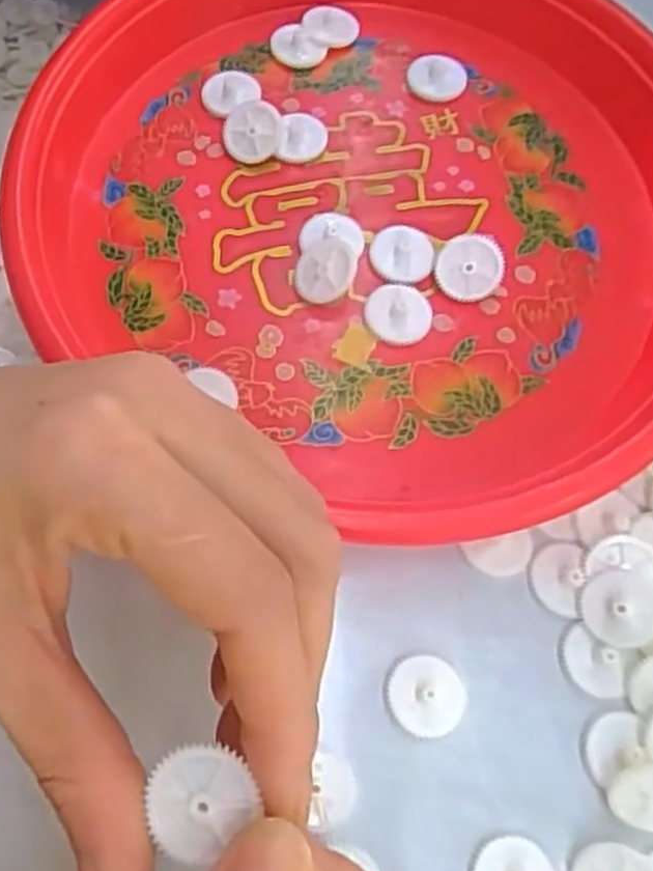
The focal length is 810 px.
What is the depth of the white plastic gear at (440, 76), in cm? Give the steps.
Edge pixels: (406, 79), (467, 79)
True size ≈ 2.4 cm
Size in the image = 467 − 406 = 61 px
Distance = focal length × true size ÷ size in the image = 810 × 2.4 ÷ 61 = 31.9 cm
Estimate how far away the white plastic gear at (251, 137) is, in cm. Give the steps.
Edge pixels: (251, 101), (251, 166)
True size ≈ 2.4 cm
Size in the image = 166 − 101 = 65 px
Distance = focal length × true size ÷ size in the image = 810 × 2.4 ÷ 65 = 29.9 cm
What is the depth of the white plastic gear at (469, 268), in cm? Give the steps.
Edge pixels: (434, 270), (504, 270)
True size ≈ 2.4 cm
Size in the image = 504 − 434 = 70 px
Distance = focal length × true size ÷ size in the image = 810 × 2.4 ÷ 70 = 27.8 cm
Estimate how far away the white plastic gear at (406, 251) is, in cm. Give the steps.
Edge pixels: (368, 255), (435, 255)
True size ≈ 2.3 cm
Size in the image = 435 − 368 = 67 px
Distance = focal length × true size ÷ size in the image = 810 × 2.3 ÷ 67 = 27.8 cm
